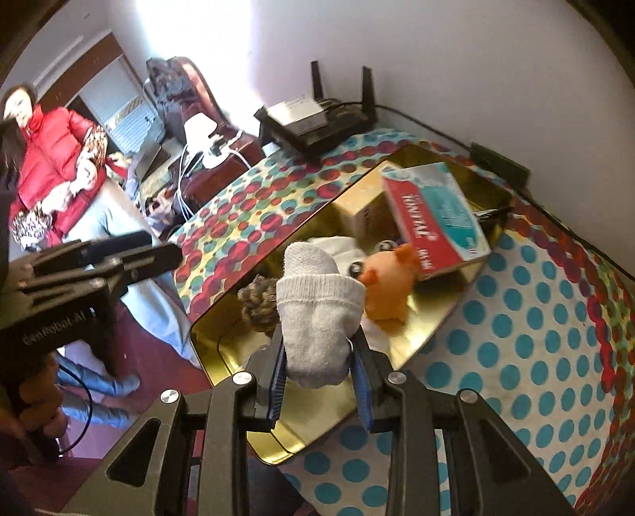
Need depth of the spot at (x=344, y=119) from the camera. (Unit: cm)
Looks like 36 centimeters.
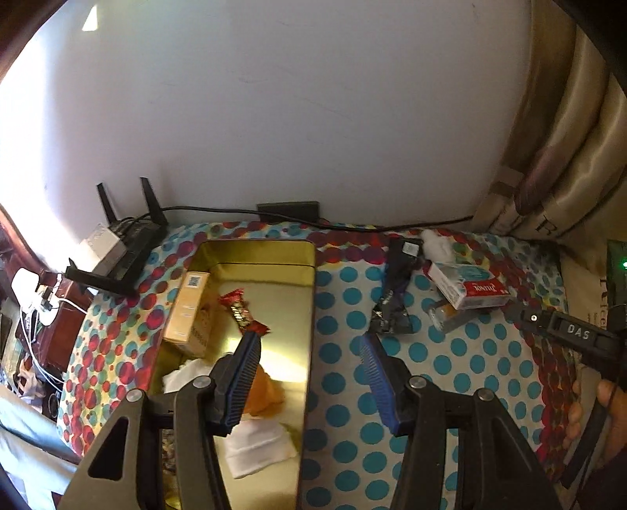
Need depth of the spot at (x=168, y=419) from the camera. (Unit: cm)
Looks like 6 centimeters.
